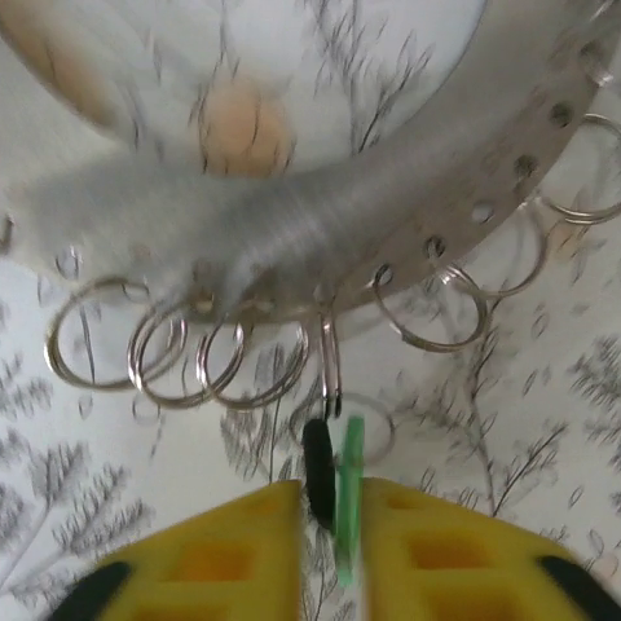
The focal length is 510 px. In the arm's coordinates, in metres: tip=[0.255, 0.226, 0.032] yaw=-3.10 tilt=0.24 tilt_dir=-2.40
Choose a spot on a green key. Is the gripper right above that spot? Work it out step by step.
Green key: at (349, 498)
Spot straight below the gripper: (331, 501)
Error right in the picture ≈ 0.003 m
Error up in the picture ≈ 0.001 m
Picture right, in the arm's axes = (cos(yaw), sin(yaw)) = (cos(-3.10), sin(-3.10)) = (-0.999, -0.042)
Picture up, in the arm's axes = (-sin(yaw), cos(yaw)) = (0.042, -0.999)
Move = error right × picture right + error up × picture up = 0.003 × (-0.999, -0.042) + 0.001 × (0.042, -0.999) = (-0.003, -0.001) m
Goal = tip + move = (0.255, 0.226) + (-0.003, -0.001) = (0.252, 0.225) m
Length of the move = √((-0.003)² + (-0.001)²) = 0.003 m
Lined up (within 0.02 m)? 0.003 < 0.02, so yes
